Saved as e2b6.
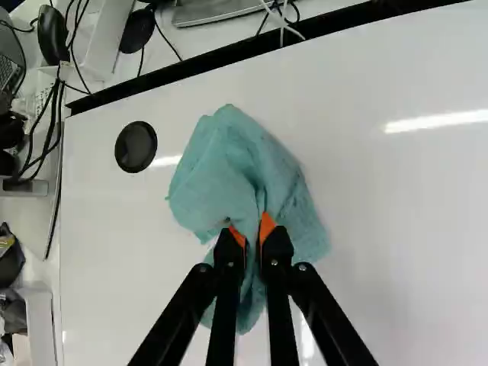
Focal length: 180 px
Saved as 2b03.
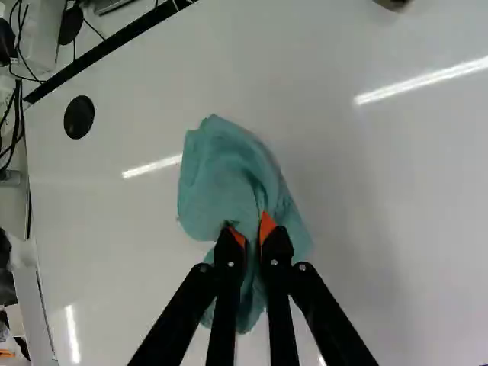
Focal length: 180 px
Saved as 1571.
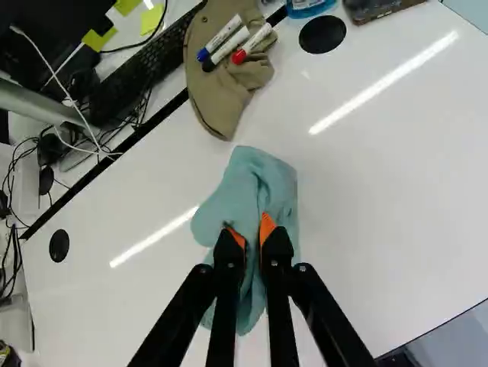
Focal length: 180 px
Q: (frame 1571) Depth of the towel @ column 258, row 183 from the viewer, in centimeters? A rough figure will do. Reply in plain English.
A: Looks like 18 cm.
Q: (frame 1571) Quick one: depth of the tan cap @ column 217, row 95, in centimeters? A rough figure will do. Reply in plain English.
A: Roughly 39 cm.
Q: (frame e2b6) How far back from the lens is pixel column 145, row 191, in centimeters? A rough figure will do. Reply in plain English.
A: Depth: 29 cm.
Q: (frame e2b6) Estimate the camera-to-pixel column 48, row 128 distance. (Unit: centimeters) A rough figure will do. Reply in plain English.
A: The camera is 43 cm from pixel column 48, row 128.
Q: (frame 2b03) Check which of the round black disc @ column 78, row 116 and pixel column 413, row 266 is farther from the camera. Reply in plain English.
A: I think the round black disc @ column 78, row 116.
